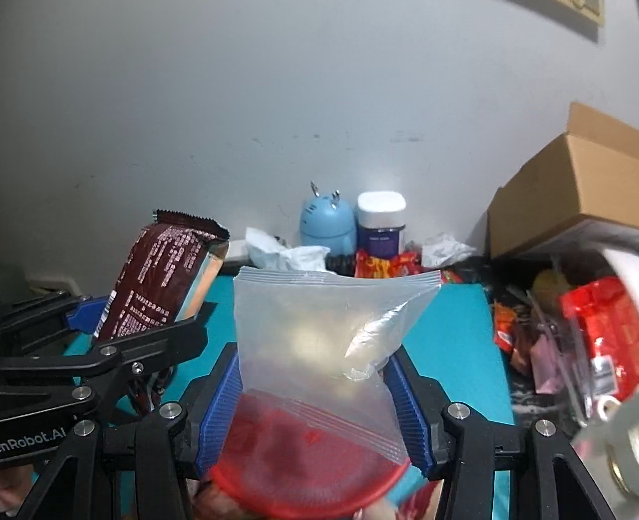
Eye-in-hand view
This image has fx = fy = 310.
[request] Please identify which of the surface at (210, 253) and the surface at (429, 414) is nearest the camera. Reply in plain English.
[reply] Between the surface at (210, 253) and the surface at (429, 414), the one more in the foreground is the surface at (429, 414).
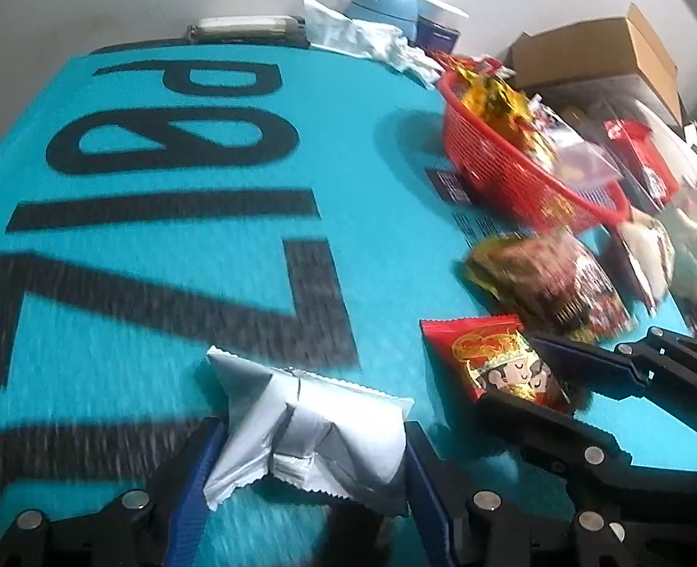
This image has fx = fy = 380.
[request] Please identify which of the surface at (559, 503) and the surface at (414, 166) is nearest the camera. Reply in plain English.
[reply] Between the surface at (559, 503) and the surface at (414, 166), the one more in the foreground is the surface at (559, 503).
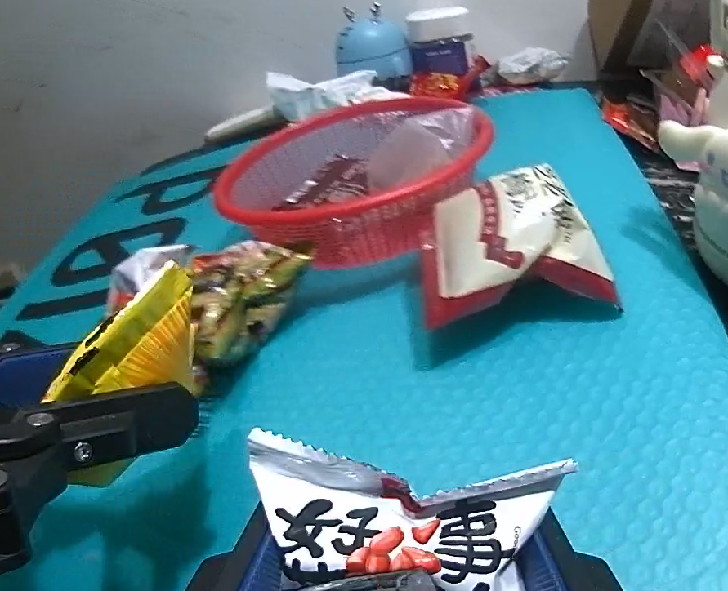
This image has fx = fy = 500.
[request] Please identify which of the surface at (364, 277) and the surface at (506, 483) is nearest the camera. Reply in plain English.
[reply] Between the surface at (364, 277) and the surface at (506, 483), the one more in the foreground is the surface at (506, 483).
